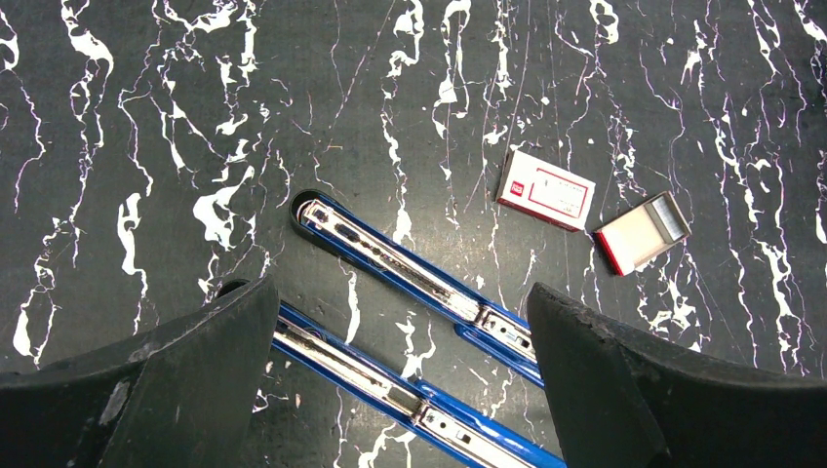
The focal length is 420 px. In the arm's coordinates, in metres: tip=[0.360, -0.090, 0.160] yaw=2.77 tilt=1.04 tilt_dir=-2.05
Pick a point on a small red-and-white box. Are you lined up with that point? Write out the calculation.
Small red-and-white box: at (543, 190)
Going straight down, the gripper lands at: (363, 294)
Gap right in the image ≈ 0.130 m
Gap up in the image ≈ 0.077 m
Image right, in the arm's axes = (cos(yaw), sin(yaw)) = (cos(2.77), sin(2.77)) = (-0.932, 0.363)
Image up, in the arm's axes = (-sin(yaw), cos(yaw)) = (-0.363, -0.932)
Move = gap right × image right + gap up × image up = 0.130 × (-0.932, 0.363) + 0.077 × (-0.363, -0.932) = (-0.149, -0.025) m
Target = tip + move = (0.360, -0.090) + (-0.149, -0.025) = (0.211, -0.115) m
Length of the move = √((-0.149)² + (-0.025)²) = 0.151 m
Lined up (within 0.02 m)? 0.151 ≥ 0.02, so no
